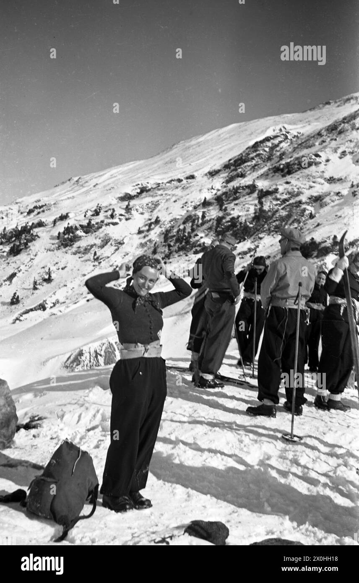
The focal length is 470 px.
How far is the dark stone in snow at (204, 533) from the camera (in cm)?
286.5
